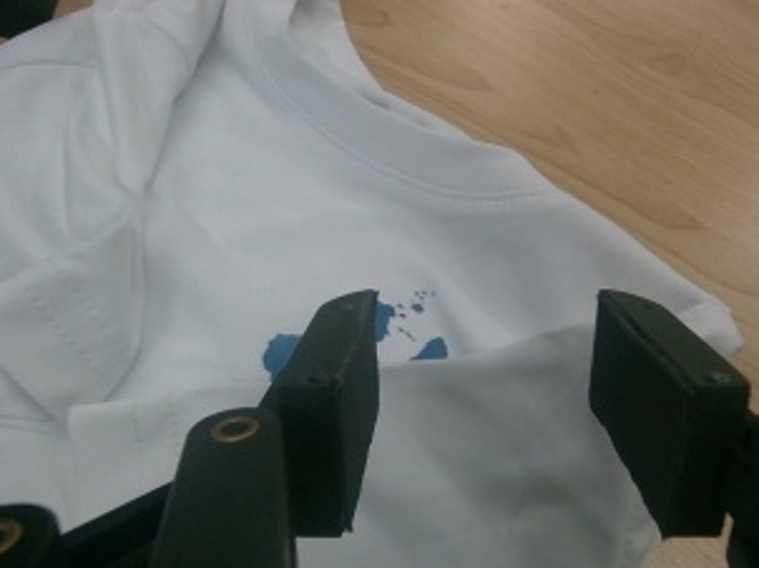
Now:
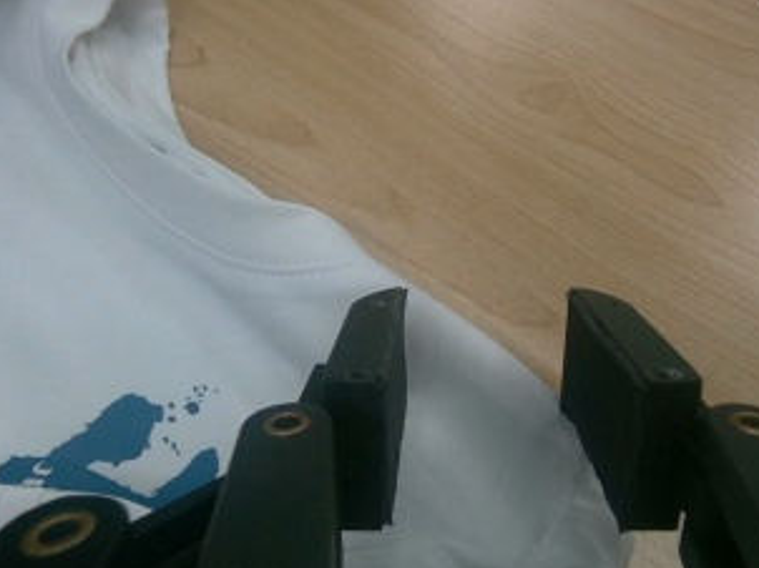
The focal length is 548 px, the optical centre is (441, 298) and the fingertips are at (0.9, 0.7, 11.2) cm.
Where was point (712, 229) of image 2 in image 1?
out of view
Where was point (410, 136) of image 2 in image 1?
[567, 88]
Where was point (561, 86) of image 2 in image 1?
[682, 56]
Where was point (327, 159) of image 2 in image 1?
[504, 102]
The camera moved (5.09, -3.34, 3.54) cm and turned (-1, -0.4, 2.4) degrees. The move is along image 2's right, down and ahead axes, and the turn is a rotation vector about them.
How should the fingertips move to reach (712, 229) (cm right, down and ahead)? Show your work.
Match in image 1: out of view, so can't triangulate
Depth by eye: about 14.0 cm
Right of the camera = (x - centre x) * depth / focal length = (712 - 441) * 14.0 / 548 = 6.9 cm
Down from the camera = (y - centre y) * depth / focal length = (229 - 298) * 14.0 / 548 = -1.8 cm
From the fingertips = (right, down, depth) - fingertips = (6.9, -1.8, 14.0) - (0.9, 0.7, 11.2) = (6.0, -2.5, 2.8) cm
Would closing now pinch that exact spot? no
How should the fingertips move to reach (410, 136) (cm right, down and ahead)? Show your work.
Match in image 1: (567, 88)
Lens distortion: small
Corrected for the turn = (567, 88) rotated by (1, 0.4, -2.4) degrees = (563, 71)
Parallax in x = 563 - 410 = 153 px
Pixels from centre = 563 - 441 = 122 px
Depth = (focal length * move right - pixels from centre * move ahead) / parallax = (548 * 5.09 - 122 * 3.54) / 153 = (2789.32 - 431.88) / 153 = 2357.44 / 153 = 15.4 cm
Right of the camera = (x - centre x) * depth / focal length = (410 - 441) * 15.4 / 548 = -0.9 cm
Down from the camera = (y - centre y) * depth / focal length = (136 - 298) * 15.4 / 548 = -4.6 cm
From the fingertips = (right, down, depth) - fingertips = (-0.9, -4.6, 15.4) - (0.9, 0.7, 11.2) = (-1.8, -5.3, 4.2) cm
Would closing now pinch that exact spot? no
